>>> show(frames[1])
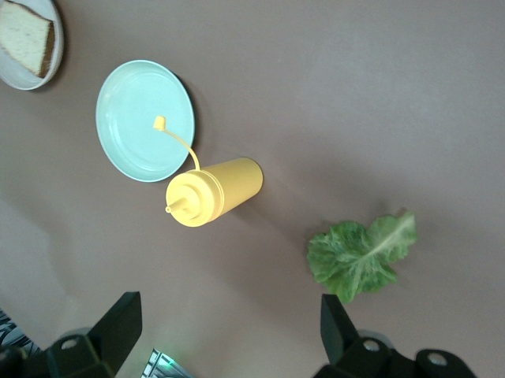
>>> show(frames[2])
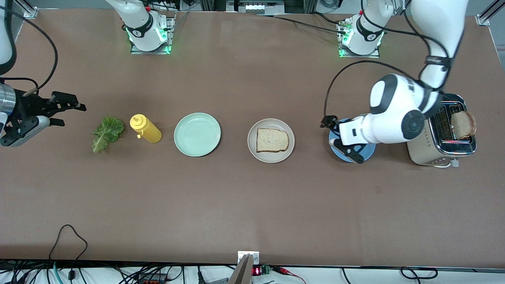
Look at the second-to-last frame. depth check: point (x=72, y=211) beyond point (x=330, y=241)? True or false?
true
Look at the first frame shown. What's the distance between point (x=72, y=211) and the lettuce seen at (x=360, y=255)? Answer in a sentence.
The straight-line distance between point (x=72, y=211) and the lettuce seen at (x=360, y=255) is 57.6 cm.
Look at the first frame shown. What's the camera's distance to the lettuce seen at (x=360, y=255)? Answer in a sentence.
The camera sees the lettuce seen at (x=360, y=255) at a depth of 42.9 cm.
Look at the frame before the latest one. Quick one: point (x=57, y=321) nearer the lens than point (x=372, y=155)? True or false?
false
